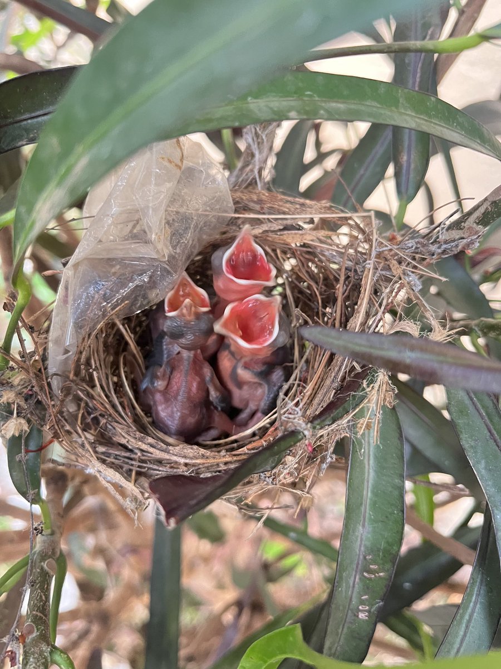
Would you say the baby bird at [184, 371] is wider than 0.5 inches?
[A] No [B] Yes
Answer: B
Report the longest visible dimension of the baby bird at [184, 371].
[A] 2.2 inches [B] 3.8 inches
Answer: A
